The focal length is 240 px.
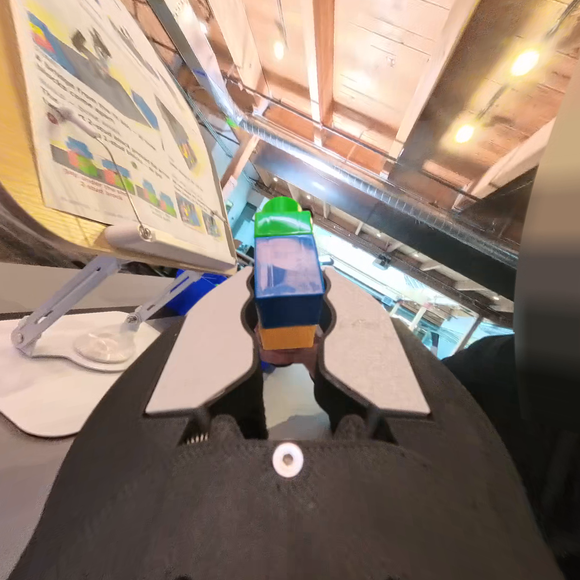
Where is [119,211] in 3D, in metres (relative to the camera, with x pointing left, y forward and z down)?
(0.138, 0.197, -0.063)

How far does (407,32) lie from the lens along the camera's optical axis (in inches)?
91.18

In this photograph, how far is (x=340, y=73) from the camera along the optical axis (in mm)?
3129

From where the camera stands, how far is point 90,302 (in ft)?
1.305

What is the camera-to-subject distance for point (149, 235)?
0.655 feet

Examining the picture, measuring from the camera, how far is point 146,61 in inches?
12.46

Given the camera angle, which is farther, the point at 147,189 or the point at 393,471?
the point at 147,189

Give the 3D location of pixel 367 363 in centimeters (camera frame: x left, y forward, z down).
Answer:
(-2.3, 7.4, 2.2)

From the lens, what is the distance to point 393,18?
227.5cm

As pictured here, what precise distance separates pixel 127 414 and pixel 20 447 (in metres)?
0.213

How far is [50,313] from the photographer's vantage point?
233mm

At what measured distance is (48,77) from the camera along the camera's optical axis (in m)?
0.167

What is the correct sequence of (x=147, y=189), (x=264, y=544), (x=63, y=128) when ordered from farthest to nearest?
(x=147, y=189)
(x=63, y=128)
(x=264, y=544)

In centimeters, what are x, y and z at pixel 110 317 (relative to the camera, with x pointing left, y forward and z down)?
(28.2, 38.3, 4.4)

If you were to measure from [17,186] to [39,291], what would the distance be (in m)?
0.309

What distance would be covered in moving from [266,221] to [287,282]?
4.3 cm

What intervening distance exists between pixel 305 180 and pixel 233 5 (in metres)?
2.336

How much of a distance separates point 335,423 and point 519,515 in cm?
42.5

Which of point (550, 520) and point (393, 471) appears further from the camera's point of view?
point (550, 520)

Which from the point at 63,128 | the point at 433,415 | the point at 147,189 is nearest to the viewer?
the point at 433,415

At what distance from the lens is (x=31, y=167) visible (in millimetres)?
144

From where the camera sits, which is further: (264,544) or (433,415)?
(433,415)

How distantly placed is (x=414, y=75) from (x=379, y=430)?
3.747m
